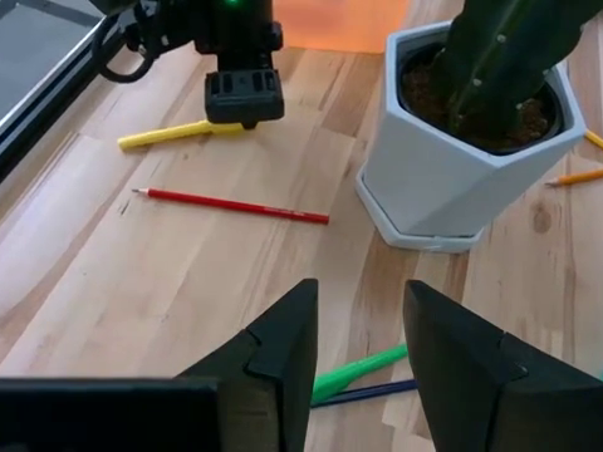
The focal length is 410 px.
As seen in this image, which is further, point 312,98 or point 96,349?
point 312,98

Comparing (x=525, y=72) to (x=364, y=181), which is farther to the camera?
(x=364, y=181)

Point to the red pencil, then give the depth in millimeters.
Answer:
[231,205], 362 millimeters

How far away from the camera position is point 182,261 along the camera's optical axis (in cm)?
33.7

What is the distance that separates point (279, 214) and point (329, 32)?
0.235m

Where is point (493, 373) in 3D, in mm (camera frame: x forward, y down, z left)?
(60, 23, -29)

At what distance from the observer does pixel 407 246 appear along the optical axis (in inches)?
13.68

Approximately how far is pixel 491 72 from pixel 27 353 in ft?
1.172

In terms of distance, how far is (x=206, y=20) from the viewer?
30.7cm

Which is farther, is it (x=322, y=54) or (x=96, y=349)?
(x=322, y=54)

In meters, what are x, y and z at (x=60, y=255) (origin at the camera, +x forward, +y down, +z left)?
(0.335, 0.024, 0.190)

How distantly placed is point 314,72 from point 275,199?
0.174m

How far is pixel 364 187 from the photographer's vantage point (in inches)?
14.07

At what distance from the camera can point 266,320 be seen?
0.079 m

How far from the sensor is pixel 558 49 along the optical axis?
8.04 inches

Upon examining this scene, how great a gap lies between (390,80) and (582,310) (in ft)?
0.857

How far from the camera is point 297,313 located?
82 mm

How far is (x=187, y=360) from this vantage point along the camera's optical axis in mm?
299
